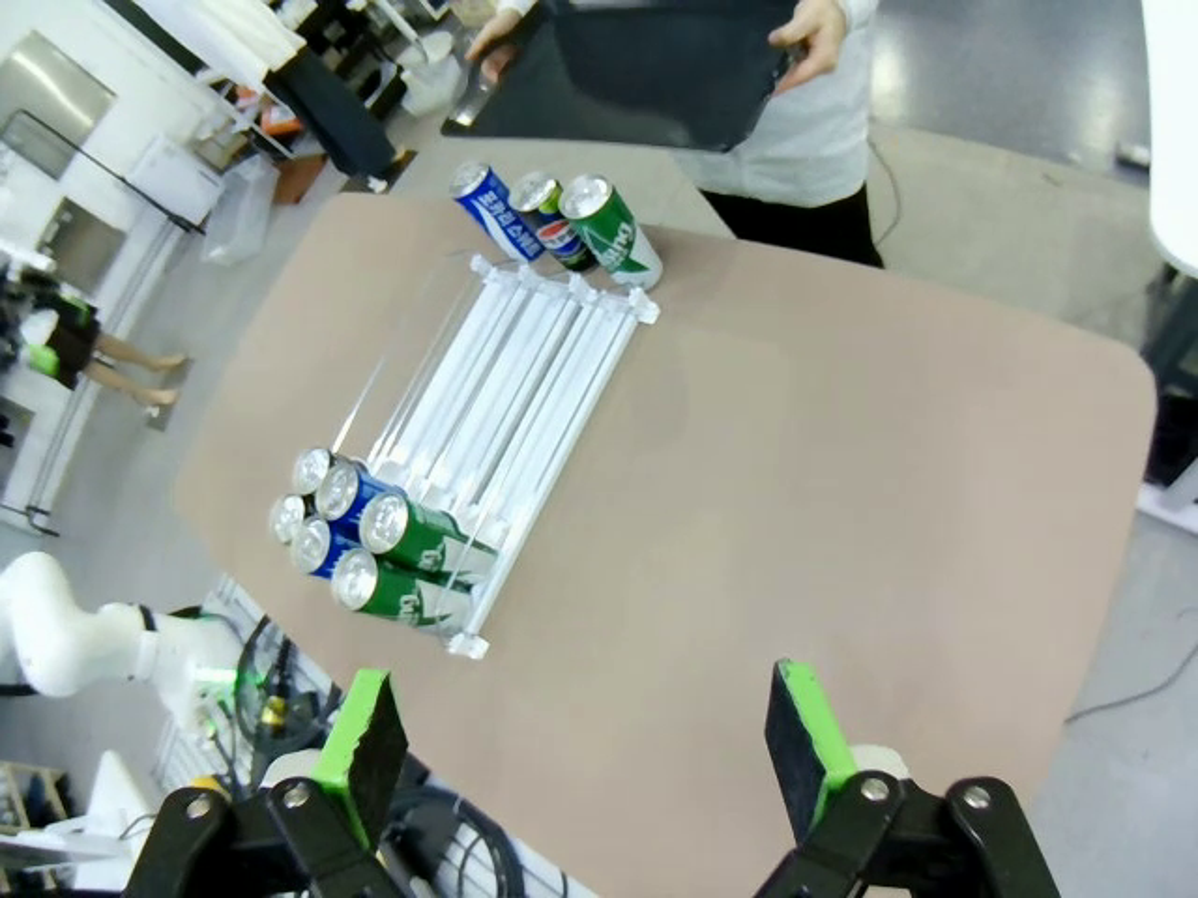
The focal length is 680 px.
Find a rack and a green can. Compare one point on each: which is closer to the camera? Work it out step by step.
Rack: pixel (476, 440), depth: about 69.6 cm
Green can: pixel (596, 210), depth: about 56.5 cm
Comparison: 56.5 < 69.6
Closer to the camera: green can
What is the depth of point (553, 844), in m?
0.525
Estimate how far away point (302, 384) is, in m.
0.885
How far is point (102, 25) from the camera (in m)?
2.559
